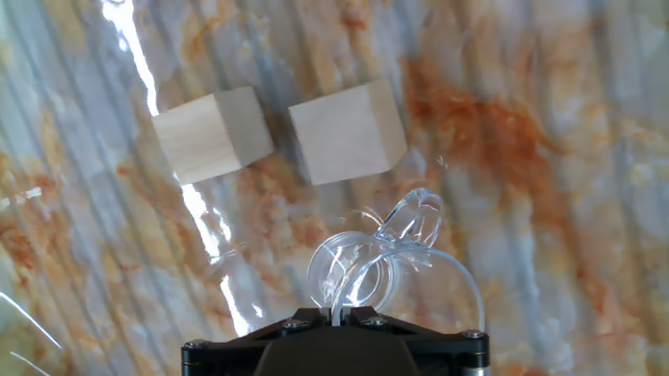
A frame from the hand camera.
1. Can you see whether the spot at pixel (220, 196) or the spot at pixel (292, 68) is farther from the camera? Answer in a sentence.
The spot at pixel (220, 196) is farther.
